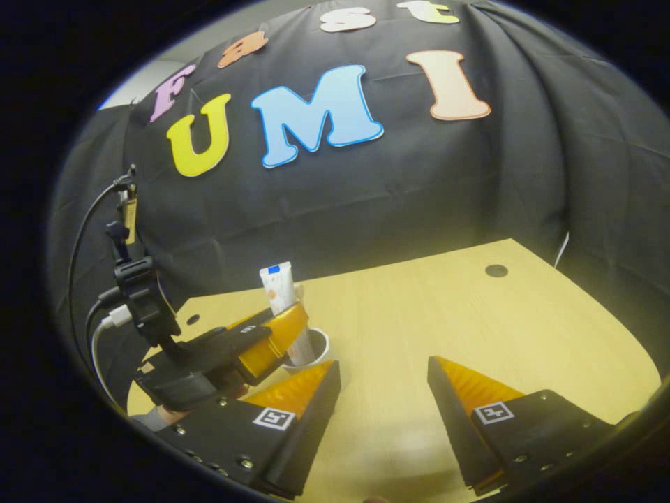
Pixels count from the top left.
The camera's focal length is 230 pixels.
Who's farther from the camera here, the tube seen at 278,290 or the surface at 253,146? Answer: surface at 253,146
distance from camera to the surface at 398,282, in centimetres? Number only. Answer: 48.7
What's the camera's distance to the surface at 555,301, in centimetres? Number only. Answer: 24.5
What's the depth of the surface at 431,408 in this frame, in centimetres? Number only. Answer: 18.8
Would you say the surface at 397,286 is behind the surface at 442,229, depth-wise, from the camera's view? Answer: no
